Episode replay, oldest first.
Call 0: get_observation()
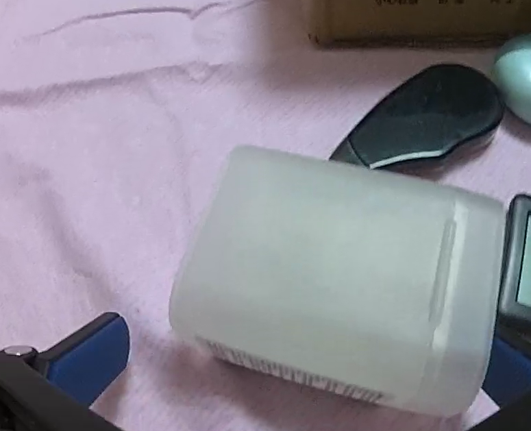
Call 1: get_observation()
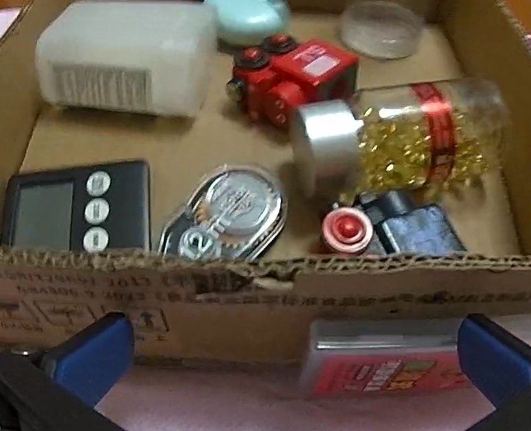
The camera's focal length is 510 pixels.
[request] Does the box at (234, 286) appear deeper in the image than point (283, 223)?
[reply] no
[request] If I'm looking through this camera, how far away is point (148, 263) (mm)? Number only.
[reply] 133
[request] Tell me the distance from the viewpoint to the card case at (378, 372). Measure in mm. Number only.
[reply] 162
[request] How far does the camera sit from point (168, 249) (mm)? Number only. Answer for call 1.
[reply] 198
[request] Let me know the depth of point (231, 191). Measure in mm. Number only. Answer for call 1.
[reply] 210
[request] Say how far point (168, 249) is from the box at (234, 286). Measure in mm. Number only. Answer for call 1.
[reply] 67
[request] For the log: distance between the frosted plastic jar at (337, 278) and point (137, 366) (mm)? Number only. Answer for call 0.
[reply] 74
